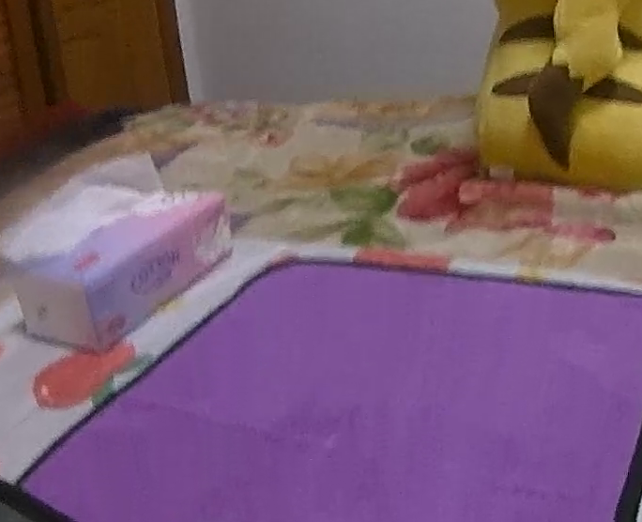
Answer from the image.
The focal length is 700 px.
- In this photo, does point x=634, y=108 lie less than 130cm from the point the shot was taken from? Answer yes or no.
= Yes.
- In this photo, does point x=593, y=118 lie less than 90cm from the point the shot was taken from? Answer yes or no.
= Yes.
- In this photo, does point x=142, y=463 lie less than 20cm from the point the shot was taken from? Answer yes or no.
= No.
- In this photo, does point x=514, y=32 lie less than 40cm from the point the shot was taken from? Answer yes or no.
= No.
